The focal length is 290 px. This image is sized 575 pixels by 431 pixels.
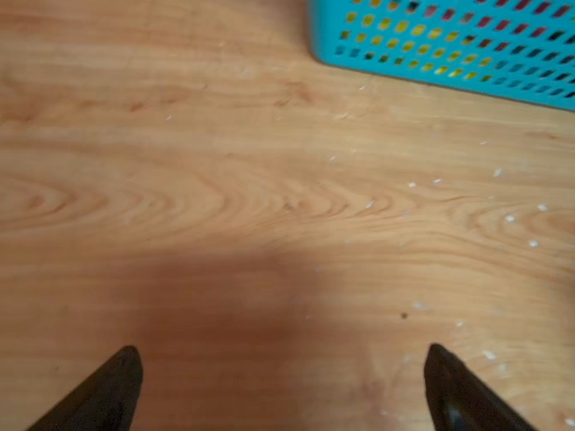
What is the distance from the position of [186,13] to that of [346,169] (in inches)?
6.99

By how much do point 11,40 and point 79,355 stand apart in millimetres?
214

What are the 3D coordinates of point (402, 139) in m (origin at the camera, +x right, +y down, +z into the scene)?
(0.080, -0.050, 0.201)

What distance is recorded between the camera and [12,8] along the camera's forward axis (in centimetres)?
20.7

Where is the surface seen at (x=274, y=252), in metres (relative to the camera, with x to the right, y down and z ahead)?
(-0.007, 0.018, 0.163)

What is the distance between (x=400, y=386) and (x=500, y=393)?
0.050 m

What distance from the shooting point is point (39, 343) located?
13.5cm

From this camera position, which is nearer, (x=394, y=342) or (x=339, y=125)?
(x=394, y=342)

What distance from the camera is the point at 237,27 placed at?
0.221 m

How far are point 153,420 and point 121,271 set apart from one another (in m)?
0.066

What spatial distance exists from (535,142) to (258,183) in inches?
8.09

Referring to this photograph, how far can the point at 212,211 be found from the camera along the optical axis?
0.548ft

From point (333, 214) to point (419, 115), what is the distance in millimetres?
103

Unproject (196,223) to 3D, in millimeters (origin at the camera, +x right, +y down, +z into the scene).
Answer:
(-52, 3, 164)

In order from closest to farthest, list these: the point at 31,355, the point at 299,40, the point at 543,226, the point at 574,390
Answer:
the point at 31,355, the point at 574,390, the point at 543,226, the point at 299,40

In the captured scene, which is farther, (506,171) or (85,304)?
(506,171)

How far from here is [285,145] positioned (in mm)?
188

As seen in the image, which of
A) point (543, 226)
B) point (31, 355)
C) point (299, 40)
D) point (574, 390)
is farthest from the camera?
point (299, 40)

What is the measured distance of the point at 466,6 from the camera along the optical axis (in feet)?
0.510

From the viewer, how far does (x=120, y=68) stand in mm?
197

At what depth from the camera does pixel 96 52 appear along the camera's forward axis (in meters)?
0.200

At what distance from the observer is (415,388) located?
14.6 cm

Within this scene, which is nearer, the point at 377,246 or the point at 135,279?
the point at 135,279
